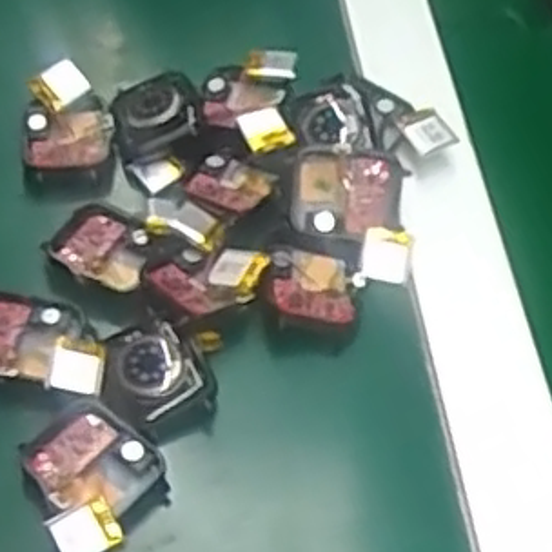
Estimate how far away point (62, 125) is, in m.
0.423
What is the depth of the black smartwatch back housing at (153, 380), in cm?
36.8
